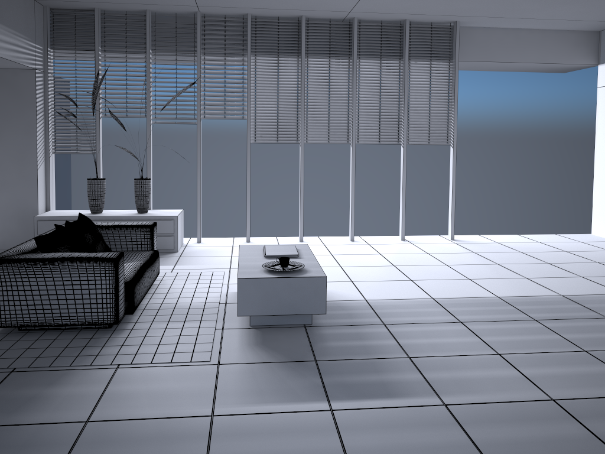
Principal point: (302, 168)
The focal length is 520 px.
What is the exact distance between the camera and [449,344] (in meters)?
3.55

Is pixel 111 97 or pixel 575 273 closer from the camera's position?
pixel 575 273

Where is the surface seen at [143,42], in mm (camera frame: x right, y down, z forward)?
(-2099, -1669, 6891)

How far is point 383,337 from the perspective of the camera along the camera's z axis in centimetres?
366

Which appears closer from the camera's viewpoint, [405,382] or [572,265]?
[405,382]

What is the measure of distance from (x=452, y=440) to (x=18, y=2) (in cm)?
610

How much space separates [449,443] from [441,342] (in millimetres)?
1238

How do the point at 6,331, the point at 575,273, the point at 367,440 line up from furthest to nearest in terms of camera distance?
the point at 575,273
the point at 6,331
the point at 367,440

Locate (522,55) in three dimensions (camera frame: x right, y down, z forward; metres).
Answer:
(3.24, -1.67, 7.67)

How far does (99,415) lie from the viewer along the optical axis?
260 cm

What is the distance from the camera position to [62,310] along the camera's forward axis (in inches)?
142

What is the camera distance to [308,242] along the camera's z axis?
7.07 m

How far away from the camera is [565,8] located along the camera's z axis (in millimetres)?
6484

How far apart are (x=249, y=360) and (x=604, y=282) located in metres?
3.84

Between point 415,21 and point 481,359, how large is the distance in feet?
16.9

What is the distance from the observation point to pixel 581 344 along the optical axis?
11.7ft

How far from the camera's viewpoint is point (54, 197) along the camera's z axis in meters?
7.01

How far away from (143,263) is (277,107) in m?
3.28

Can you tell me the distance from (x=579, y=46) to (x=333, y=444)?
7.37m

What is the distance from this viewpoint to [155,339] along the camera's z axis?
358 centimetres

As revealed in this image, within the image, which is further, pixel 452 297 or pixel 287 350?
pixel 452 297

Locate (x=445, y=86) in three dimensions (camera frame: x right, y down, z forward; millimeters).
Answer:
(2020, -1175, 7372)

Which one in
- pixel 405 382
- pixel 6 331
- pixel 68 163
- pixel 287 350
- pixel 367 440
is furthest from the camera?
pixel 68 163
